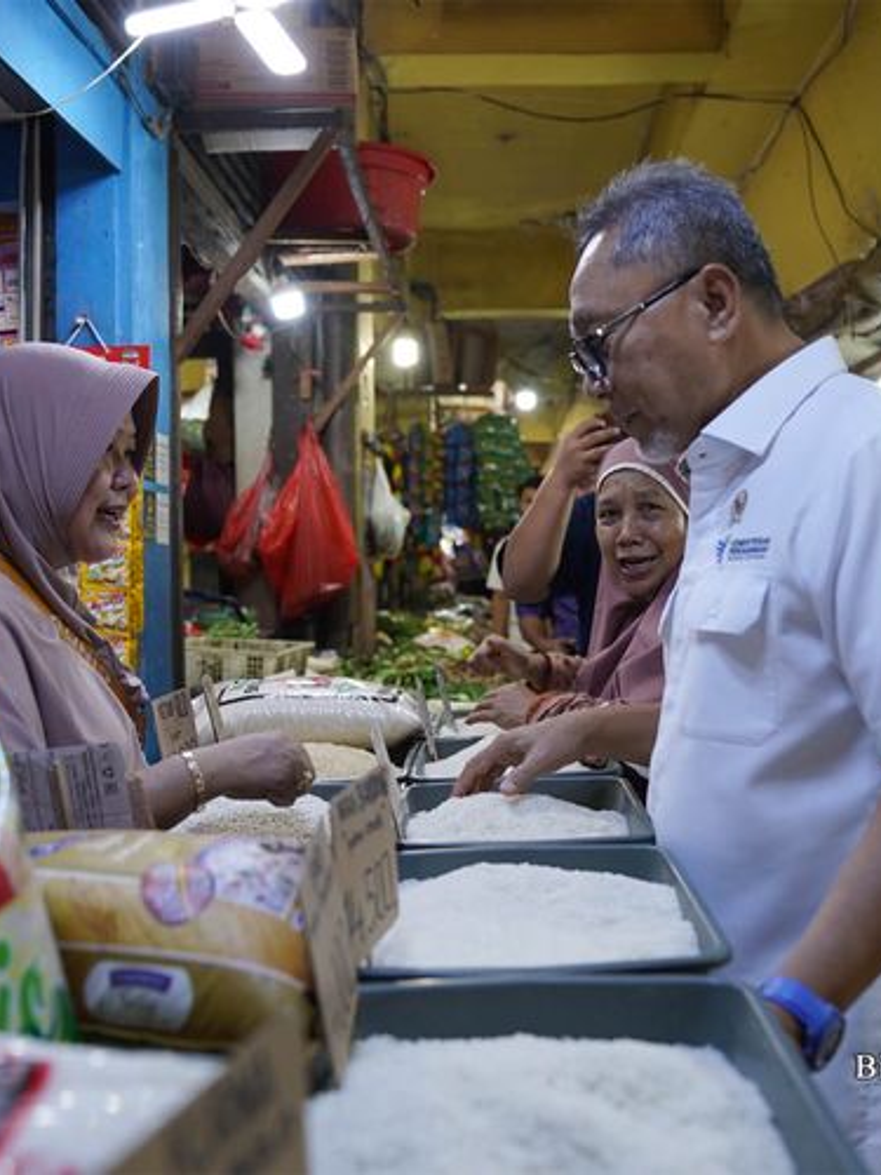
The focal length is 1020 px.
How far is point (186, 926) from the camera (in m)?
0.762
